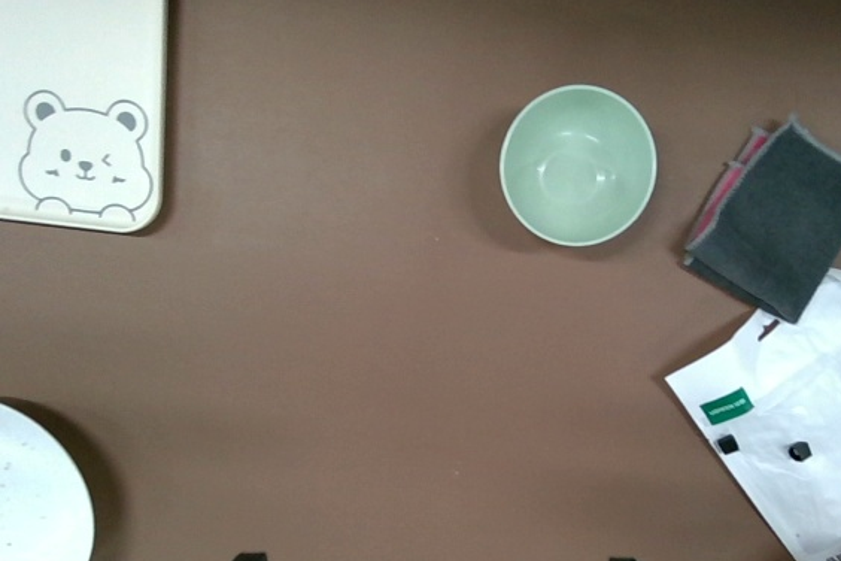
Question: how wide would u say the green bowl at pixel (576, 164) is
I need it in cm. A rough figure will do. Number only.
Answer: 12

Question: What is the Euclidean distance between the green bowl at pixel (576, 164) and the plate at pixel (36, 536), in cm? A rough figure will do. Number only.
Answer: 60

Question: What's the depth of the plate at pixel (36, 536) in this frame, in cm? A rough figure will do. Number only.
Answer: 54

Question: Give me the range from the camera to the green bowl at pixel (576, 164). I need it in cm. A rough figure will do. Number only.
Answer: 49

